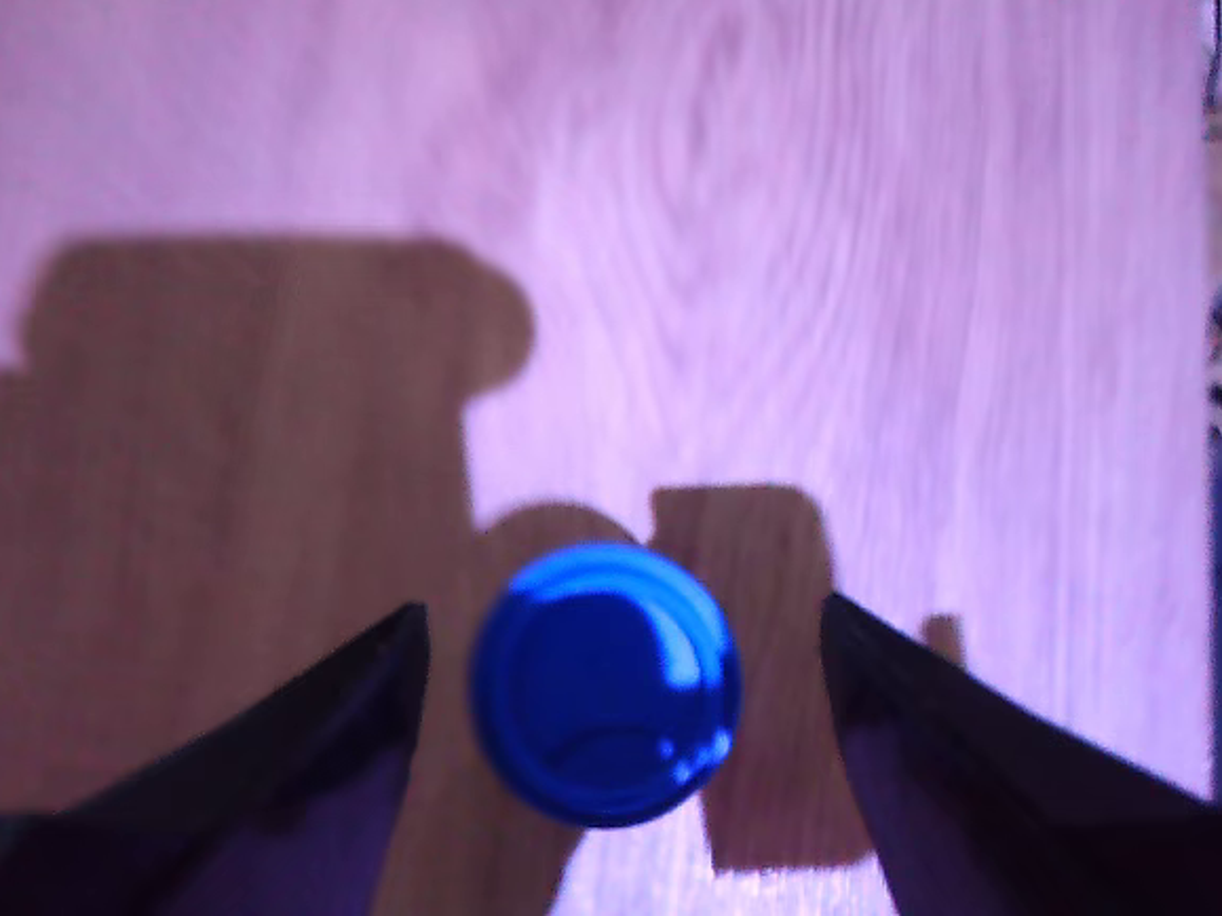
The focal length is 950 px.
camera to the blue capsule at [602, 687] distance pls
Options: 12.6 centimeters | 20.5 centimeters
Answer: 12.6 centimeters
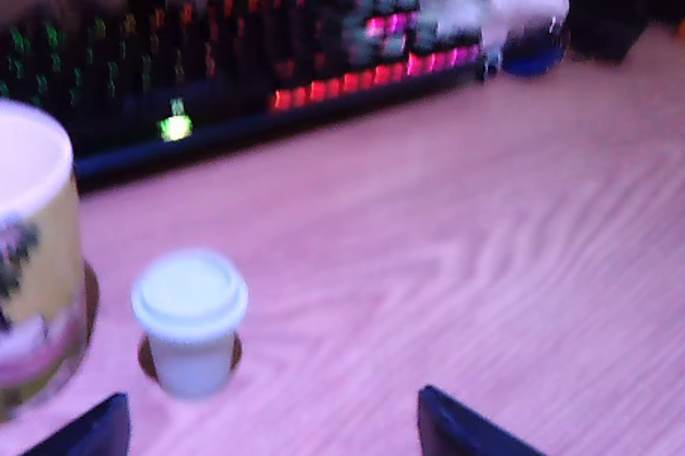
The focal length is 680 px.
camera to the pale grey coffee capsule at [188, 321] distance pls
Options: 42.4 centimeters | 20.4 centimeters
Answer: 20.4 centimeters
